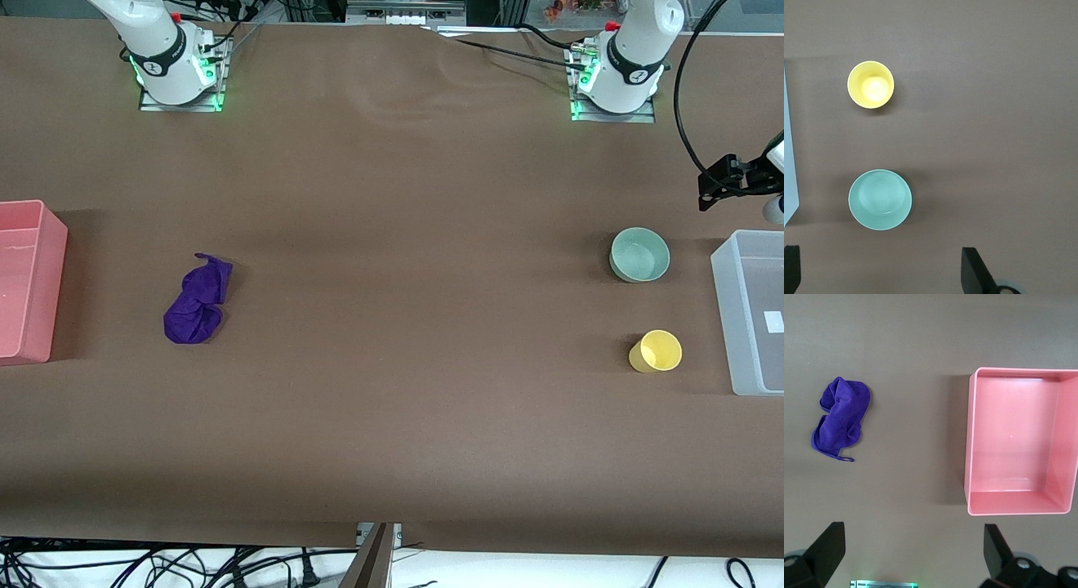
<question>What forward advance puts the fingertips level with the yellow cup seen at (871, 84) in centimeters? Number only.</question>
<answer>38.1</answer>
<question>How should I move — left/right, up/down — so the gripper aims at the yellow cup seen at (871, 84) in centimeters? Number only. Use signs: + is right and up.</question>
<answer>-4.5, 15.4</answer>
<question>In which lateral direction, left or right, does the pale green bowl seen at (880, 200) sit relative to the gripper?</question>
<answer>left</answer>
